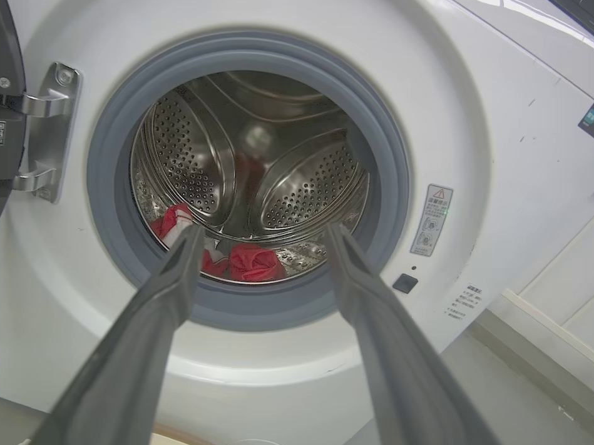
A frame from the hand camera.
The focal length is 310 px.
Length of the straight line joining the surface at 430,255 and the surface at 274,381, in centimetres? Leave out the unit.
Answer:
26
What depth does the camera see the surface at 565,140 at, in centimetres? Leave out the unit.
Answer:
30
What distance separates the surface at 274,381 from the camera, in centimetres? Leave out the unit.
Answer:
43
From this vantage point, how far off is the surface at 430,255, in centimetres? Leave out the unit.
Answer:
36
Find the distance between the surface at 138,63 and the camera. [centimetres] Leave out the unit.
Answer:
26
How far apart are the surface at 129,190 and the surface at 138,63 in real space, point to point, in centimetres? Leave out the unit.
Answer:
18
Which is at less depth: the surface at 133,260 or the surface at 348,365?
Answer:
surface at 133,260
